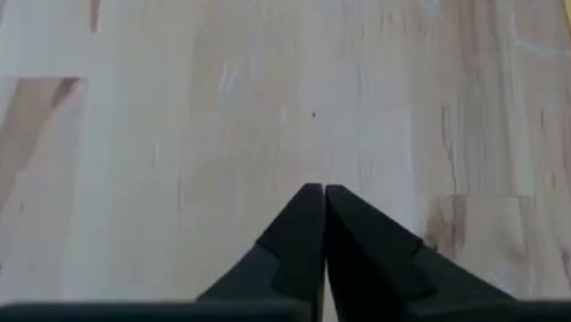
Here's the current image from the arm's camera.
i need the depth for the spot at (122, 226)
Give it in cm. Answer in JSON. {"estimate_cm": 17.7}
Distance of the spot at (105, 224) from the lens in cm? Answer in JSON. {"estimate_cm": 17.8}
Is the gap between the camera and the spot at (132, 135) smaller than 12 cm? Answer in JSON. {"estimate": false}
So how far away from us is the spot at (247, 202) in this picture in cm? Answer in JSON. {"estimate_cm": 17.5}
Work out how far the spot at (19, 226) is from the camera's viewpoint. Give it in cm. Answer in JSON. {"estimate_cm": 18.1}
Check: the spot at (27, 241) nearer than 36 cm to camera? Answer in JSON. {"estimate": true}
